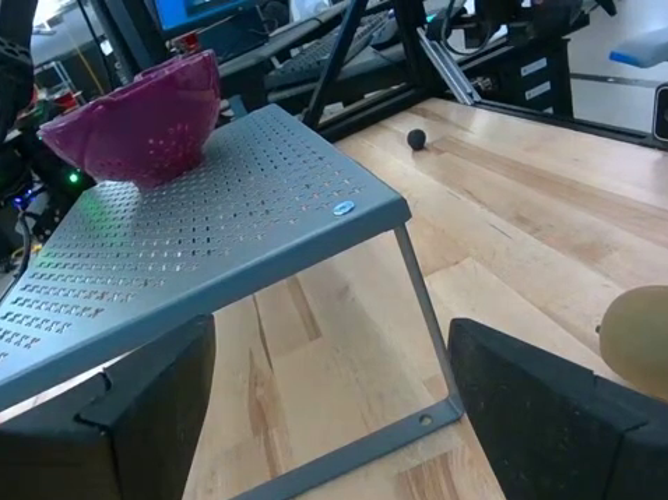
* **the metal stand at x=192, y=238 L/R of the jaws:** Left
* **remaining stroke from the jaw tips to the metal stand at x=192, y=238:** 0.107 meters
